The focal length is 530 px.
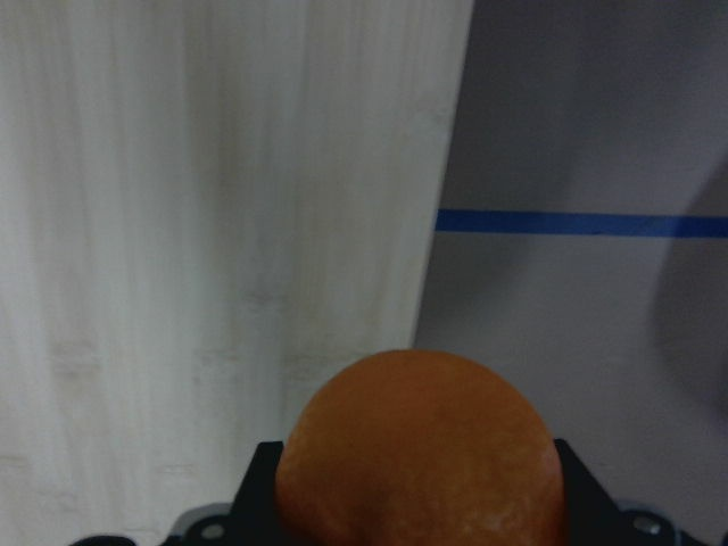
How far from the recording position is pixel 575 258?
230 mm

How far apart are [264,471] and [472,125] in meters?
0.14

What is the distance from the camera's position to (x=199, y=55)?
16.5cm

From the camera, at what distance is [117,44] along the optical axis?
16.2 cm

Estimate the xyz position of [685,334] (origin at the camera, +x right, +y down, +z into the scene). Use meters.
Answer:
(0.155, 0.029, 0.256)

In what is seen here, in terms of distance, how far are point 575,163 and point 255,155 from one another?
0.12m

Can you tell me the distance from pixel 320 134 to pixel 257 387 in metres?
0.11

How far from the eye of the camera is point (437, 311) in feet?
0.78

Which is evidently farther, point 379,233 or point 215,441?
point 215,441

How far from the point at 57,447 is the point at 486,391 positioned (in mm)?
202

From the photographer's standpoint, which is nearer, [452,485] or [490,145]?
[452,485]

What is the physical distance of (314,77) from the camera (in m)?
0.17

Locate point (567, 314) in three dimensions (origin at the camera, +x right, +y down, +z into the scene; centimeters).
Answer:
(9.2, 1.8, 24.4)

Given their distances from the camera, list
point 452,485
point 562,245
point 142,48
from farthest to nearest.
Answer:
point 562,245
point 142,48
point 452,485

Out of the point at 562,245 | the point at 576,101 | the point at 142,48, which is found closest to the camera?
the point at 142,48

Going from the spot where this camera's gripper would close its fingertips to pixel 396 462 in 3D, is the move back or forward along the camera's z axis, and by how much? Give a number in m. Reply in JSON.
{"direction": "back", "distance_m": 0.040}

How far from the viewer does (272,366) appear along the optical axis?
0.738 ft

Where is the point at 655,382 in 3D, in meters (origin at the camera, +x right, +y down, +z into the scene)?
(0.148, 0.055, 0.270)

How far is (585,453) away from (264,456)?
0.707 feet

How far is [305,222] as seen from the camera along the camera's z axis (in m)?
0.20

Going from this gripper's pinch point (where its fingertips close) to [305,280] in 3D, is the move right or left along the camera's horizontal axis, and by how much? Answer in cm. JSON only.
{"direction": "left", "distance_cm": 3.7}

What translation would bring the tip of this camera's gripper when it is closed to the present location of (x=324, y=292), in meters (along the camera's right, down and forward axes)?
(-0.029, -0.050, 0.050)

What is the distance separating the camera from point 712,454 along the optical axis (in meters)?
0.30

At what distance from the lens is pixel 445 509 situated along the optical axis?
116mm

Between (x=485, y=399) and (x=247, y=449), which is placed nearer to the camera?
(x=485, y=399)

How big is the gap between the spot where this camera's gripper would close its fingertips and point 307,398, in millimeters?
85

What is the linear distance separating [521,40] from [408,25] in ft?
0.15
